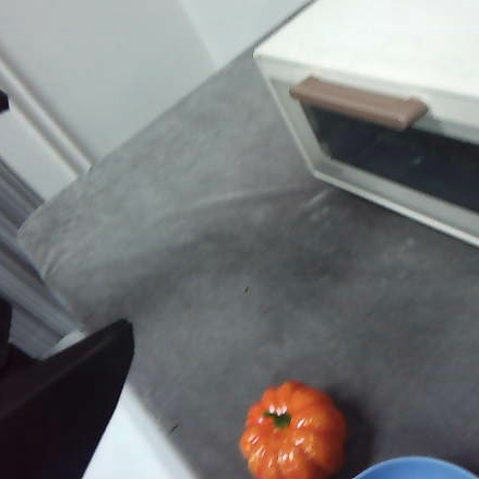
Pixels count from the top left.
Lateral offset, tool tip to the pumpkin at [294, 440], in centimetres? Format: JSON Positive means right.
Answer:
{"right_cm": -1.5}
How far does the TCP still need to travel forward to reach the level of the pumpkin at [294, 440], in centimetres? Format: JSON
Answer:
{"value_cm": 17.5}
